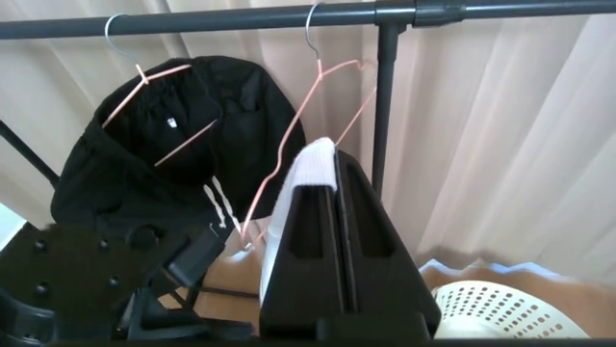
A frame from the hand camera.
i need the depth for the surface at (566, 41)
Give it in inches.
24.0 inches.

Using depth, how far is the surface at (566, 41) from the surface at (162, 134) in inches?
31.5 inches.

Tell me how far into the scene the surface at (162, 134) sits, measured from the camera. Give it in inches.
22.3 inches.

camera to the surface at (219, 209) distance pls
Give it in inches.
25.6 inches.

The surface at (388, 198) is how far from the camera in inches?
42.9 inches.

What is the distance between the camera and the surface at (107, 115) in inches?
18.7 inches.

From where this photo was taken, how far away is the surface at (210, 16) in inches?
15.7 inches.

